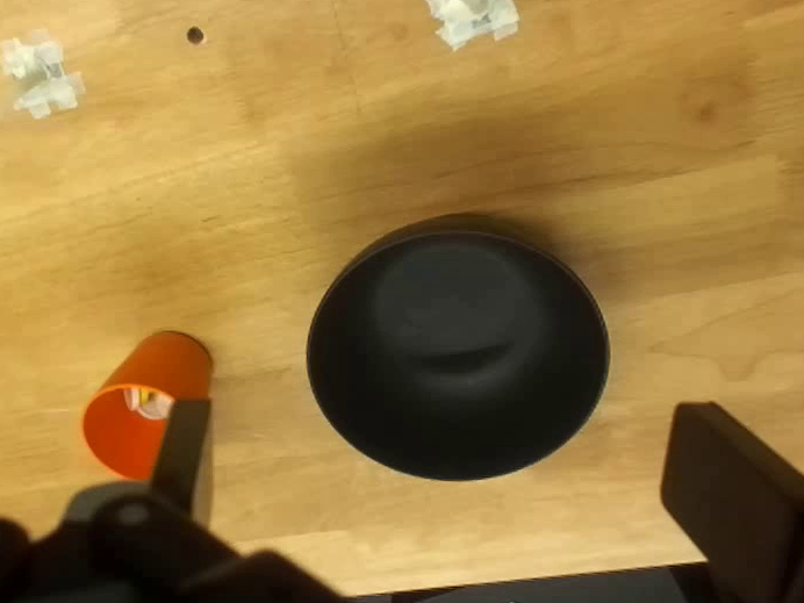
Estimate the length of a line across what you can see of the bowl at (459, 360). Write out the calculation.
True size ≈ 17.1 cm
Opposite edges: (335, 279), (580, 429)
Apparent size = √((580 − 335)² + (429 − 279)²) = 287 px
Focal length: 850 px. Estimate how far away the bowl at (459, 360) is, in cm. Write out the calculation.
Distance = focal length × true size ÷ apparent size = 850 × 17.1 ÷ 287 = 50.6 cm
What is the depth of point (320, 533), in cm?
66.0
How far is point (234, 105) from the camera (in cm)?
50.2
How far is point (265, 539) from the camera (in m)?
0.672
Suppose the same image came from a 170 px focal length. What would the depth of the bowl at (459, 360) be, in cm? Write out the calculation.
Distance = focal length × true size ÷ apparent size = 170 × 17.1 ÷ 287 = 10.1 cm
